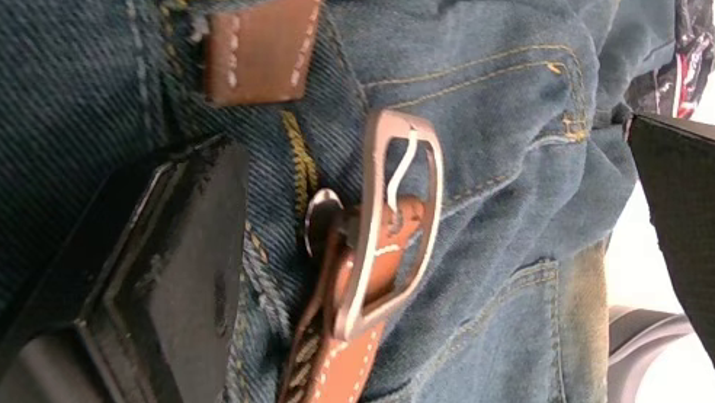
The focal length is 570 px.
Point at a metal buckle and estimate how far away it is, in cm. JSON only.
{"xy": [353, 319], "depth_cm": 10.4}
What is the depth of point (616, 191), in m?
0.255
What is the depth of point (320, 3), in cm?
10.4
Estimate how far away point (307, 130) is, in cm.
11.2
